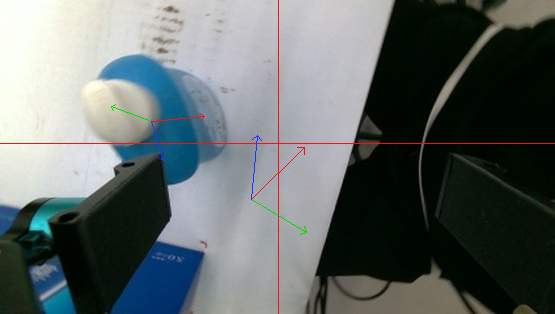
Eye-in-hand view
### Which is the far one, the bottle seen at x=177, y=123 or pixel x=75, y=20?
Pixel x=75, y=20.

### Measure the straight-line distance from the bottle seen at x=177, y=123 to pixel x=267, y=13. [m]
0.214 m.

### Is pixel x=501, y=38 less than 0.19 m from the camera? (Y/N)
N.

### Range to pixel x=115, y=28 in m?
0.313 m.

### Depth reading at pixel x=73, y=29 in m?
0.311 m.

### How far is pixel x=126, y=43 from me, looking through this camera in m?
0.316 m.

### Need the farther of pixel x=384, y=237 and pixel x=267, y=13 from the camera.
Pixel x=384, y=237.

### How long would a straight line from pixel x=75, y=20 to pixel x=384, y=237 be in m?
0.513 m.

